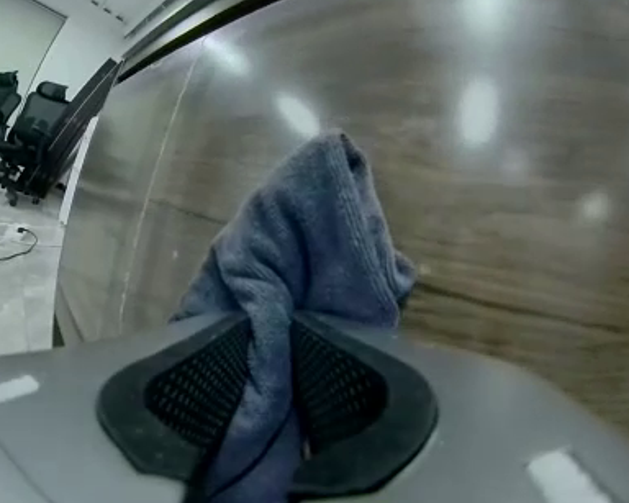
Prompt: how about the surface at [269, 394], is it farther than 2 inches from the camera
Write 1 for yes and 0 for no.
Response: 1

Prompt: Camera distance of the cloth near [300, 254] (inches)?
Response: approx. 4.2 inches

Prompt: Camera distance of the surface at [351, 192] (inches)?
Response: approx. 3.9 inches

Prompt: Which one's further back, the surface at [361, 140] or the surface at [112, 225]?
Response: the surface at [112, 225]

